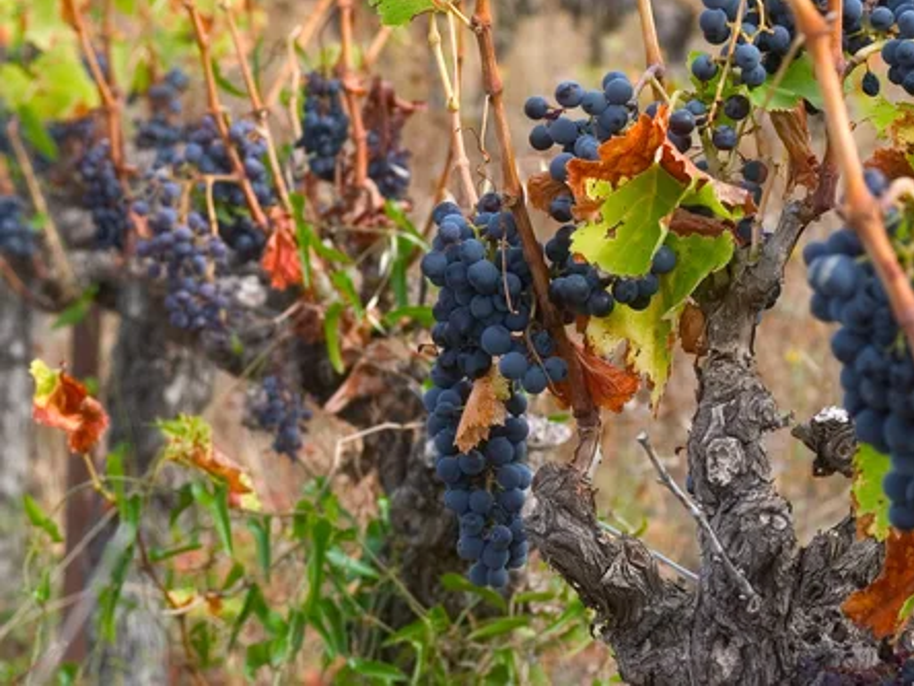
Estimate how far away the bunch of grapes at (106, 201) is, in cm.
306.4
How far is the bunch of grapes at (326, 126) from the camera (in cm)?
228.6
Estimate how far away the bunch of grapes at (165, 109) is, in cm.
318.0
